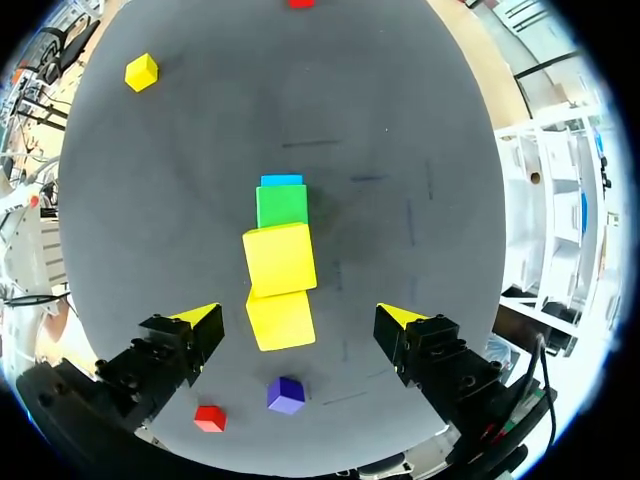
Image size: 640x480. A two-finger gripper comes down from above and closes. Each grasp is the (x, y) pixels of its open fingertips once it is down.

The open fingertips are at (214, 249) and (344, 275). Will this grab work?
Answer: Yes

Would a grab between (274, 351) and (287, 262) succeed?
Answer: No

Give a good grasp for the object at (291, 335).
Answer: [[236, 276], [326, 272]]

